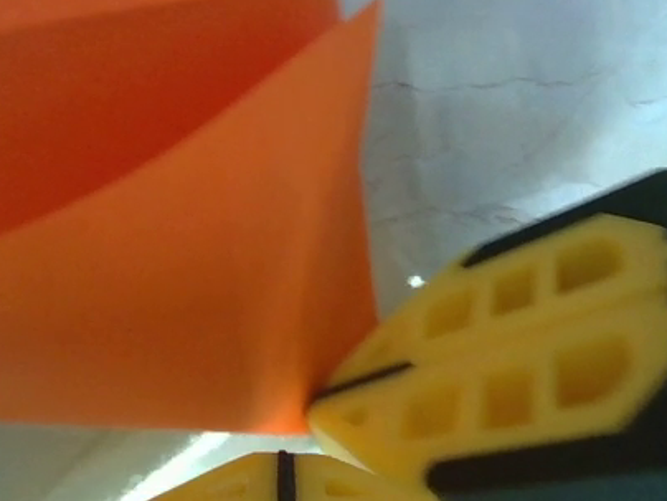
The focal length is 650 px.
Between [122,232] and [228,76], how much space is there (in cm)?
2.4

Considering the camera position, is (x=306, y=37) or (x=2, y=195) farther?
(x=306, y=37)

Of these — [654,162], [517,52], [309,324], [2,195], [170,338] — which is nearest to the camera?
[2,195]

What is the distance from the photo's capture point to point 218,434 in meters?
0.103

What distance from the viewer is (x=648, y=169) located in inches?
7.49

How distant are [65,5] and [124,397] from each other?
0.158 ft

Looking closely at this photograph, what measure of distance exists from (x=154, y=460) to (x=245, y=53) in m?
0.060

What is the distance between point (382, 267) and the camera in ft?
0.393

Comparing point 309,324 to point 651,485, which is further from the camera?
point 309,324

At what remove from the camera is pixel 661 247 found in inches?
3.58

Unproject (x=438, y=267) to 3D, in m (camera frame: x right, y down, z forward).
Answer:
(0.021, 0.003, 0.132)

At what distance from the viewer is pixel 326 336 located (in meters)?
0.112

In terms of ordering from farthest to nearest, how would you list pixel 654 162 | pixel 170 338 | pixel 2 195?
pixel 654 162, pixel 170 338, pixel 2 195

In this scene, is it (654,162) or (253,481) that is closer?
(253,481)

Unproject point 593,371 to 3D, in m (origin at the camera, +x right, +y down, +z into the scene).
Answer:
(0.033, 0.016, 0.086)

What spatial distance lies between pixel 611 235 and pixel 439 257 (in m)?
0.038

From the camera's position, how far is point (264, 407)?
105 mm

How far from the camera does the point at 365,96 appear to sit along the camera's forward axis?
102 millimetres

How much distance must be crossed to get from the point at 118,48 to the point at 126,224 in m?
0.020

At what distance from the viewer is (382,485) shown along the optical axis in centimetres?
7.9

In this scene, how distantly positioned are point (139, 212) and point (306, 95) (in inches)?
1.15

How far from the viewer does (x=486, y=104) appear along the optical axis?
0.127 metres

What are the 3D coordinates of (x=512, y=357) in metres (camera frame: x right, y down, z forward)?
(0.025, 0.015, 0.092)
